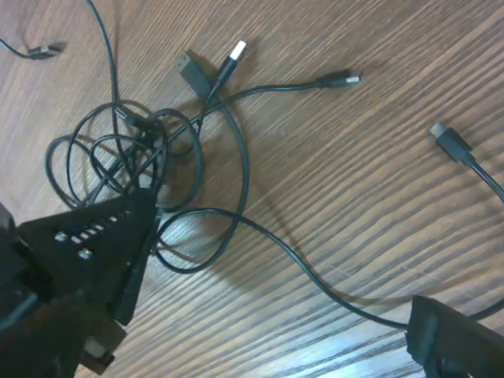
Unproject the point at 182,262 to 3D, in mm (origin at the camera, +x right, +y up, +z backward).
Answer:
(-58, -61, -285)

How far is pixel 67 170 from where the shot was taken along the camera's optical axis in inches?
12.98

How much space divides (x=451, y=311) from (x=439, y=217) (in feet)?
0.401

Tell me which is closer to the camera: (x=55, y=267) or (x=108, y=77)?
(x=55, y=267)

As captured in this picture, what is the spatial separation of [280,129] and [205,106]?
5.9 cm

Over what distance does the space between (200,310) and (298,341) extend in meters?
0.087

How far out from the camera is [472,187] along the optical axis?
0.583 feet

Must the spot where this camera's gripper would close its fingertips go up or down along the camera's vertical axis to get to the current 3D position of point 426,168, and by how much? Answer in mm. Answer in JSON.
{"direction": "up", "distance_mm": 46}

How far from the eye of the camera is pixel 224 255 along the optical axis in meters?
0.263

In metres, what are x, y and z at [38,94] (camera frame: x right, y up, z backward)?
(-0.212, 0.093, -0.335)

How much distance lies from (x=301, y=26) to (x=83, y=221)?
6.95 inches

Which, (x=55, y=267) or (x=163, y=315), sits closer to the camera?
(x=55, y=267)

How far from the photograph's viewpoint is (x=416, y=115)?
184mm

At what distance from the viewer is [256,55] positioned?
0.220 m

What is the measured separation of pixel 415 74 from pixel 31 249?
0.224 m

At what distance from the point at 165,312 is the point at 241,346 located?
7.9 cm

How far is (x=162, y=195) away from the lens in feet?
0.925

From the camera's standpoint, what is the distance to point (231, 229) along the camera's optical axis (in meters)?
0.252

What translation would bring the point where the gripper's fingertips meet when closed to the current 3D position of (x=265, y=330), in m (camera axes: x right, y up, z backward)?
(0.010, -0.072, -0.163)

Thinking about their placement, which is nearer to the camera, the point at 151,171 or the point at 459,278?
the point at 459,278

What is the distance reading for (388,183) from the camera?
0.647 feet

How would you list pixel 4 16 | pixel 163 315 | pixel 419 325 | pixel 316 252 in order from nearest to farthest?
pixel 419 325
pixel 316 252
pixel 163 315
pixel 4 16

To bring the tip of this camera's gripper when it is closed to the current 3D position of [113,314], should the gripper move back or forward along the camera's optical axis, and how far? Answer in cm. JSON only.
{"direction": "forward", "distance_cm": 9.7}

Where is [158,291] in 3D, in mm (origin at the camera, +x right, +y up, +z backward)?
(-84, -92, -306)

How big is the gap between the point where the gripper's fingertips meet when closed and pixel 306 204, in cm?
13.6

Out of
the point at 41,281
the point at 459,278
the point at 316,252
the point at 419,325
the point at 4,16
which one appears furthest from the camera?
the point at 4,16

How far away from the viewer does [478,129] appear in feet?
0.564
